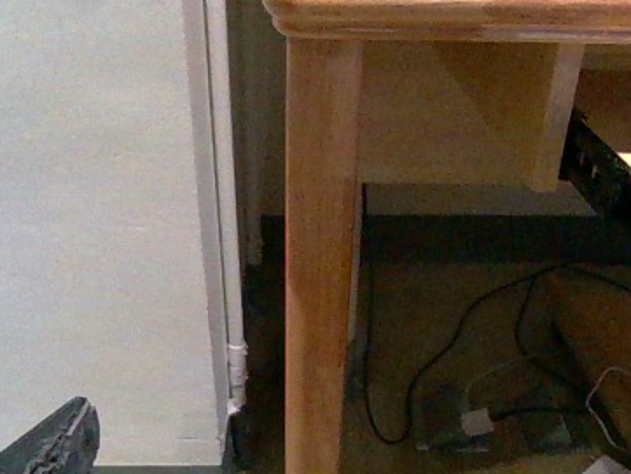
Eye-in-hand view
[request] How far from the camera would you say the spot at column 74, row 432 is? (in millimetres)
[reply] 89 mm.
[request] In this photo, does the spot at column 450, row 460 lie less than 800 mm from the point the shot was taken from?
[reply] No.
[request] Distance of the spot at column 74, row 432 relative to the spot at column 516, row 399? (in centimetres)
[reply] 119.9 cm.
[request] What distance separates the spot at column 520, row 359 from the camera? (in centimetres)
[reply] 130.0 cm.
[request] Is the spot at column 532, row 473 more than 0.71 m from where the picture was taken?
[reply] Yes.
